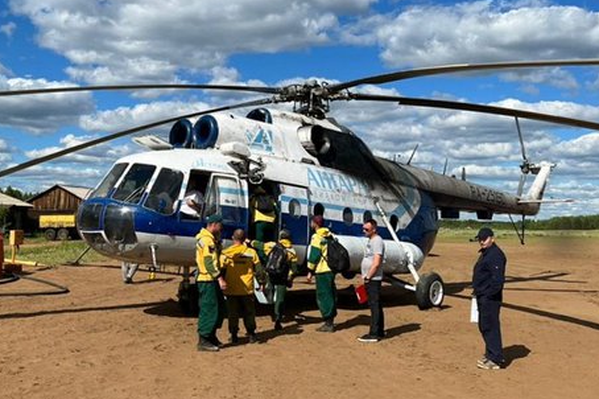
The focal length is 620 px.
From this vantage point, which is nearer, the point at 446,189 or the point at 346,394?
the point at 346,394

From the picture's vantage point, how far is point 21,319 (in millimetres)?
10410

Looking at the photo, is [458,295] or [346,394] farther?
[458,295]

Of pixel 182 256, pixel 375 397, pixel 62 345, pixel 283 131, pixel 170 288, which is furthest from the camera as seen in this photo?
pixel 170 288

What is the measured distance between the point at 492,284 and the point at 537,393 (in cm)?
150

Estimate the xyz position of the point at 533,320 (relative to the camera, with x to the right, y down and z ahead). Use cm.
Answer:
(444, 229, 1252)

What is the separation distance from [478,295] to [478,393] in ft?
5.35

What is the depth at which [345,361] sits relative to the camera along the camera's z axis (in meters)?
8.46

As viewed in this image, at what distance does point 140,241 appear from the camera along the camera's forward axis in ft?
32.0

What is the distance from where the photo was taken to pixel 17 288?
1433 cm

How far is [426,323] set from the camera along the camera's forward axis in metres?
11.9

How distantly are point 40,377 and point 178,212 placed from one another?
3784 mm

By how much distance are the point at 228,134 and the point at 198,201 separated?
1660mm

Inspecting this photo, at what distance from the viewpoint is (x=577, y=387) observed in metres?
7.69

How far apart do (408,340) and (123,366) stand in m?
4.64

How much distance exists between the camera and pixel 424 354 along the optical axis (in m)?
9.15

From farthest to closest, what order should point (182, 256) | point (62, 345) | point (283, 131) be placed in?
1. point (283, 131)
2. point (182, 256)
3. point (62, 345)

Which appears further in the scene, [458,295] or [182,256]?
[458,295]

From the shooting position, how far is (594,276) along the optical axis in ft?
82.0

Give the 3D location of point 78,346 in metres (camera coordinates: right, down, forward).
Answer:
(-3.12, 2.08, 8.61)

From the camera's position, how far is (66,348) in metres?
8.48

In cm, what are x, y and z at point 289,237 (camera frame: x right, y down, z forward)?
(-19, 67, 1128)

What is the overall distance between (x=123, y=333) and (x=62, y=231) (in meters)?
40.3
